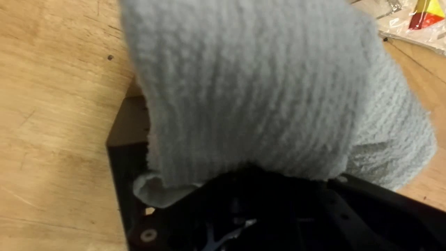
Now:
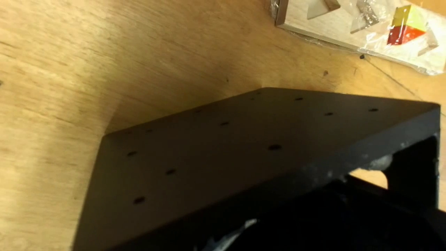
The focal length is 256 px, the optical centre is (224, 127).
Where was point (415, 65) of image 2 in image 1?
[433, 47]
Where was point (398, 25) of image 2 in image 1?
[419, 12]
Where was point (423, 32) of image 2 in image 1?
[442, 18]
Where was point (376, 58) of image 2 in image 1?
[398, 40]
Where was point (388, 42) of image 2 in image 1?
[409, 27]
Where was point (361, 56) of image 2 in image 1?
[385, 39]
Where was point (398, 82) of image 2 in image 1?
[417, 62]
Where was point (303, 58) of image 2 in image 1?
hidden
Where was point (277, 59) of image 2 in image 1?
hidden
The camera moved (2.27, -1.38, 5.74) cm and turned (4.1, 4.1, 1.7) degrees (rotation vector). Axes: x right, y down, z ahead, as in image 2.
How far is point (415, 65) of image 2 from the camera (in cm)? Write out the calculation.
Same point in image 1: (433, 47)
Lens distortion: small
Corrected for the turn = (433, 47) rotated by (-4.1, -4.1, -1.7) degrees = (399, 65)
Shift in x = 399 - 415 = -16 px
Pixels from centre = 399 - 224 = 175 px
Depth = (focal length * move right - pixels from centre * move ahead) / shift = (256 * 2.27 - 175 * 5.74) / (-16) = (581.12 - 1004.5) / (-16) = -423.38 / (-16) = 26.5 cm
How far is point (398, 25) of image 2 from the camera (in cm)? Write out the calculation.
Same point in image 1: (419, 12)
Lens distortion: small
Corrected for the turn = (419, 12) rotated by (-4.1, -4.1, -1.7) degrees = (384, 33)
Shift in x = 384 - 398 = -14 px
Pixels from centre = 384 - 224 = 160 px
Depth = (focal length * move right - pixels from centre * move ahead) / shift = (256 * 2.27 - 160 * 5.74) / (-14) = (581.12 - 918.4) / (-14) = -337.28 / (-14) = 24.1 cm
